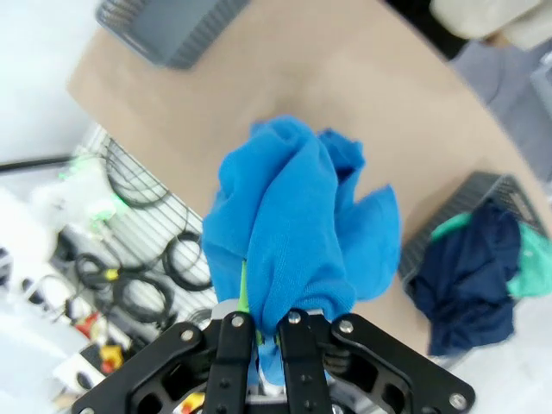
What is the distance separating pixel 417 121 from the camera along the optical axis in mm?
565

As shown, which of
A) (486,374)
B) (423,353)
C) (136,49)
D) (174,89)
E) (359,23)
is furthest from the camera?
(486,374)

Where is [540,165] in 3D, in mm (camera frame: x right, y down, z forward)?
(1523, -277, 1329)

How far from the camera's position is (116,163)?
2.606 feet

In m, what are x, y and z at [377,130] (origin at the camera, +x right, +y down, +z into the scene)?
(0.199, -0.162, 0.581)

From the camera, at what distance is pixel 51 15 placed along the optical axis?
609 mm

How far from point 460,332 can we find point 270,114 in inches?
21.44

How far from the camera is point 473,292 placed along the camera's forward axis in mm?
428

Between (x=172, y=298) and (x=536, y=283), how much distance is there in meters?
0.935

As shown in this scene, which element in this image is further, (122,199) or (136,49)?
(122,199)

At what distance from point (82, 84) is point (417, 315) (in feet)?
3.237

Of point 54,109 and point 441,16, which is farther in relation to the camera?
point 54,109

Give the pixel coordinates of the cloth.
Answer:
(293, 234)

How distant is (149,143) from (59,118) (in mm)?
786

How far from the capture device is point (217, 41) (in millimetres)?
567

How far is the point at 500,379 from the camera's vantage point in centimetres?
121.8

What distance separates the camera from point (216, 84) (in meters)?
0.594

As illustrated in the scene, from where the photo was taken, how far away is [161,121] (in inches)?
24.63
